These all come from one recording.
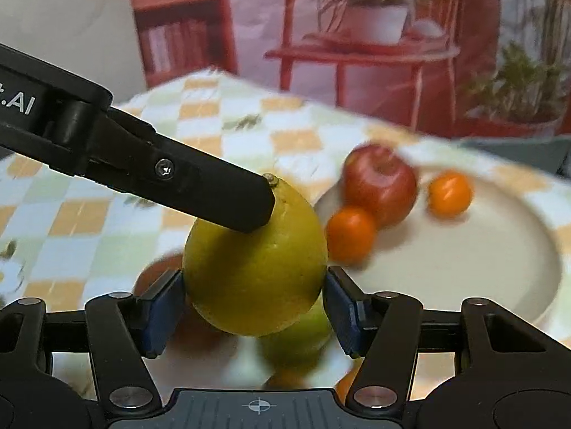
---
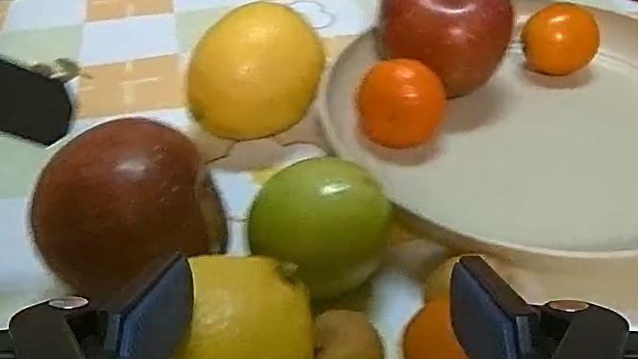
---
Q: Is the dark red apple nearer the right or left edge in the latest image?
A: right
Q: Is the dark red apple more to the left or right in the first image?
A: right
